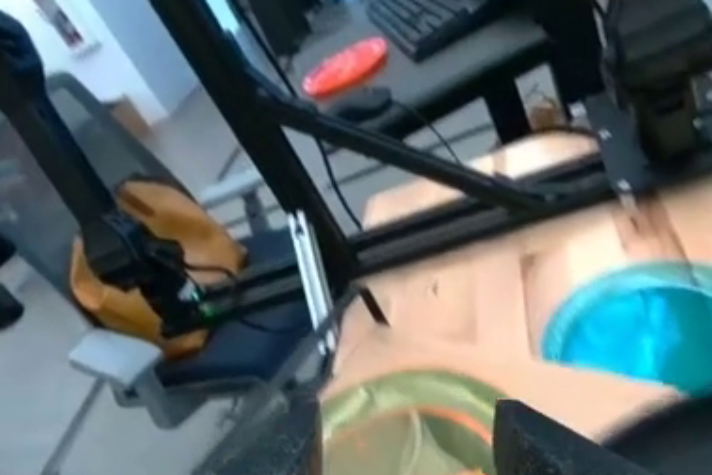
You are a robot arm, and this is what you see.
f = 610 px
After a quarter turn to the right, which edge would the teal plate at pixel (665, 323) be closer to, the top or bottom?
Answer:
bottom
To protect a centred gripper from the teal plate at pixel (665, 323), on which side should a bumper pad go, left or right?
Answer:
right
